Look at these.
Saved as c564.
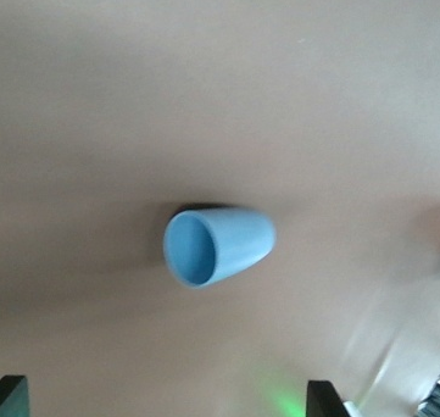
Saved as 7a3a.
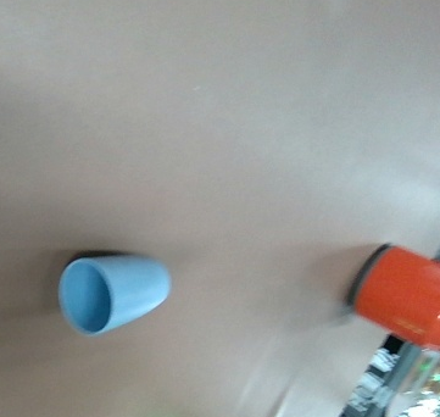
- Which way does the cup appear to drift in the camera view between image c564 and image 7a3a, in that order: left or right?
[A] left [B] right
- A
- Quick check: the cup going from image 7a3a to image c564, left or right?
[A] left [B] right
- B
